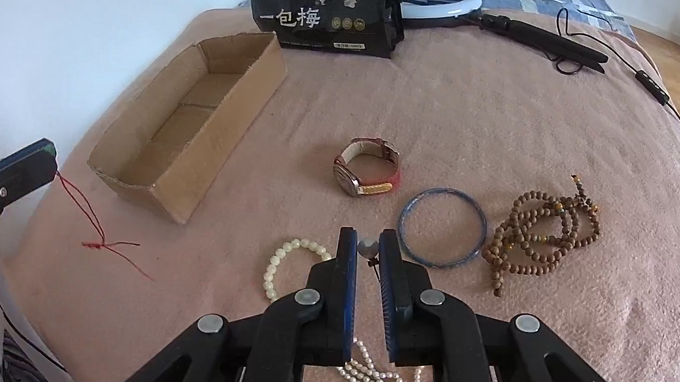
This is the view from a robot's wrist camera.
### Does the width of the watch exceed 0.02 m? (yes/no)
Yes.

### Camera-wise, the black snack bag or the box near (160, 155), which is closer?
box

### What's the range from the camera to the watch in meters?
0.297

